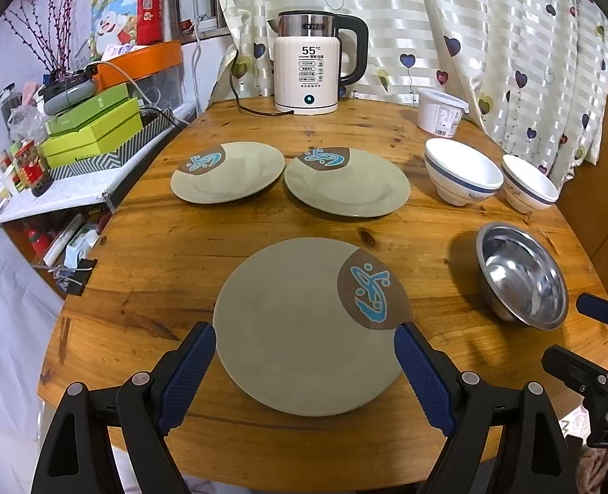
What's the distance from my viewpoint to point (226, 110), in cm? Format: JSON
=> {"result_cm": 54.4}
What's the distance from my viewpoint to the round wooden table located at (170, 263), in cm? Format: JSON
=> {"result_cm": 22.9}
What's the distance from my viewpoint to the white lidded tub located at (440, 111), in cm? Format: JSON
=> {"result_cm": 41.1}
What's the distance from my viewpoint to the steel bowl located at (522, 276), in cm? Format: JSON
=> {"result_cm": 20.8}
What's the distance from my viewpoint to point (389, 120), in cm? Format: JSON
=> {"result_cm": 50.0}
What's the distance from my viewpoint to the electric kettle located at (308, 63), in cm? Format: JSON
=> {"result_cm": 41.4}
